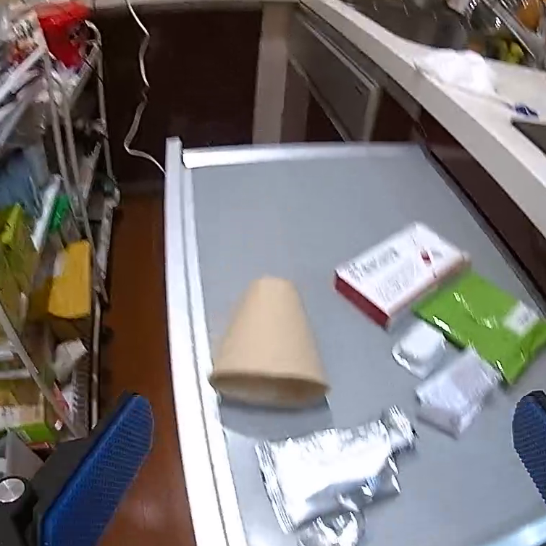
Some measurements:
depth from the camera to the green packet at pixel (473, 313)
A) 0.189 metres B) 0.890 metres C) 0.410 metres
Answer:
C
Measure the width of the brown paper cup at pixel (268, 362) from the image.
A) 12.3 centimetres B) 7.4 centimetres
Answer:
B
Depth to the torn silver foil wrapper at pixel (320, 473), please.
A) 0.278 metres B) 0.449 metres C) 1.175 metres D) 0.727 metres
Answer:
A
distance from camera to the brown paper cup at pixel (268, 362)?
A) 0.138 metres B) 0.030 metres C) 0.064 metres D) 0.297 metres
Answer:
D
